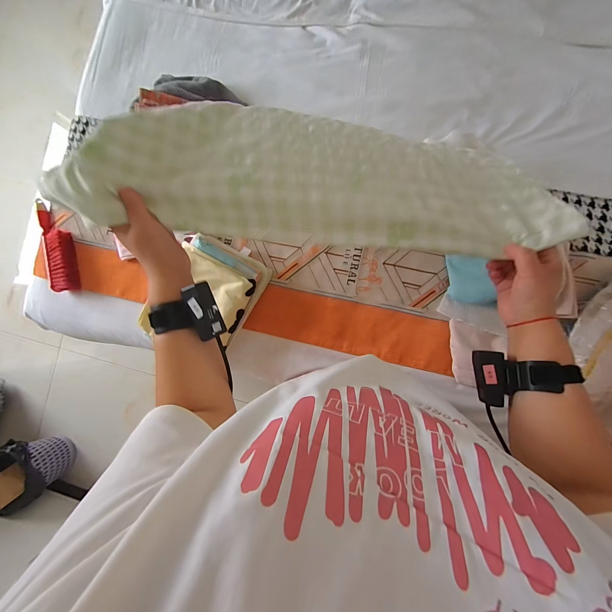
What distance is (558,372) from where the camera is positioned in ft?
1.070

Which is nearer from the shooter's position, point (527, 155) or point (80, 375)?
point (527, 155)

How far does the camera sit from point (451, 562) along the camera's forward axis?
0.515ft

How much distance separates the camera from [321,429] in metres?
0.211

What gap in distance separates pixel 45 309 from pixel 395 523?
3.452ft

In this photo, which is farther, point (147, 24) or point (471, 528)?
point (147, 24)

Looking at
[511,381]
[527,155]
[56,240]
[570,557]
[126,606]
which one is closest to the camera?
[126,606]

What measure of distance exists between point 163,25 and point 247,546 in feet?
4.083

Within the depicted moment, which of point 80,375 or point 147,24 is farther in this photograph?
point 80,375

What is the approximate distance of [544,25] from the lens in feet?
2.110

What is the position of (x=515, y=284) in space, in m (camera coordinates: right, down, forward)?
(0.274, -0.028, 0.365)

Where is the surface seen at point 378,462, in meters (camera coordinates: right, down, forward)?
(0.051, 0.111, 0.198)

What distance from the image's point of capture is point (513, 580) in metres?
0.149

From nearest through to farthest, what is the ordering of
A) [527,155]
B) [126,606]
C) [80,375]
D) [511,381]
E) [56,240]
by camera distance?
[126,606] → [511,381] → [527,155] → [56,240] → [80,375]

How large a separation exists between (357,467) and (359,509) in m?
0.024

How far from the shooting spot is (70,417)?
4.540 ft

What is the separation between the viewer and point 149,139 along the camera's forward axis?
1.227ft

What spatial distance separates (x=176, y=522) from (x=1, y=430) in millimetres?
1838

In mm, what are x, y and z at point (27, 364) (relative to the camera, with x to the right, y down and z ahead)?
(-1396, 294, 1402)

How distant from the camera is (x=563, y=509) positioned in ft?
0.598

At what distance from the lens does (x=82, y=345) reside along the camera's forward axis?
4.662 ft

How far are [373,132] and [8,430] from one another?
1969mm

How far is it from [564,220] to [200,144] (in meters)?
0.502
